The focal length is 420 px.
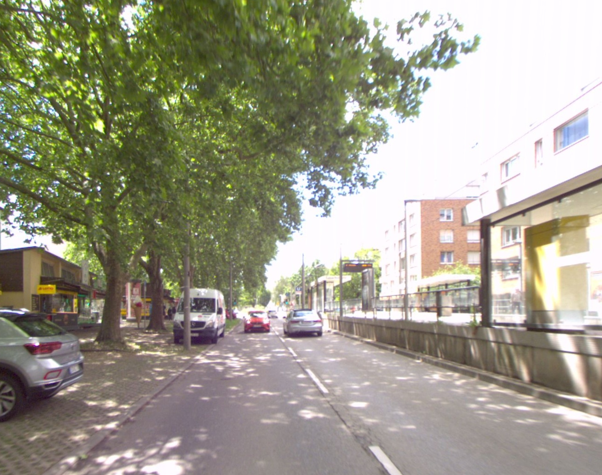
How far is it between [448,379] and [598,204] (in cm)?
420

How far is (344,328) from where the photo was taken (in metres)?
23.2

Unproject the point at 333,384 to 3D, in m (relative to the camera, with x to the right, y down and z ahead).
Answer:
(0.68, 3.18, 8.82)

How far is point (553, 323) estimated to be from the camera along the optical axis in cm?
735

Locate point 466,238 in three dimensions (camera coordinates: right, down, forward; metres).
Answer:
(20.62, 0.66, 57.46)

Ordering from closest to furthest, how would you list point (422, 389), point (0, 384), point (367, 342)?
point (0, 384) → point (422, 389) → point (367, 342)

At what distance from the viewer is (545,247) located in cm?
773

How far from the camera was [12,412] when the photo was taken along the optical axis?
16.0 feet

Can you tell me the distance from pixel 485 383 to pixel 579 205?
346 centimetres

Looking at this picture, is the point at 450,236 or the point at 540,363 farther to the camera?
the point at 450,236

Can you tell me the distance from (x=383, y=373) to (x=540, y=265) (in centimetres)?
422

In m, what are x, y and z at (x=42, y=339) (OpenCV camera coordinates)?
(-4.15, 1.61, 6.15)

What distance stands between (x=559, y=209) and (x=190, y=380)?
26.3 feet

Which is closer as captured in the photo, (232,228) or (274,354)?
(274,354)

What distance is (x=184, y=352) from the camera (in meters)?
14.8

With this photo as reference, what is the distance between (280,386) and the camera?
865cm

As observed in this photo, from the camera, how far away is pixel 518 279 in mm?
8136

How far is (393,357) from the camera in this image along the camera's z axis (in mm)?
12916

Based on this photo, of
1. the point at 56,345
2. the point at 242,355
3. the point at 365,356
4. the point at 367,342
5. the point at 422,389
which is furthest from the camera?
the point at 367,342

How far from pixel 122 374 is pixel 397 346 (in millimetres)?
8931

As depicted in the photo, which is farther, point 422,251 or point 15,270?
point 422,251

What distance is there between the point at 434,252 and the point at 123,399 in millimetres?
53256

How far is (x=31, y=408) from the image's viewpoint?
16.5 ft
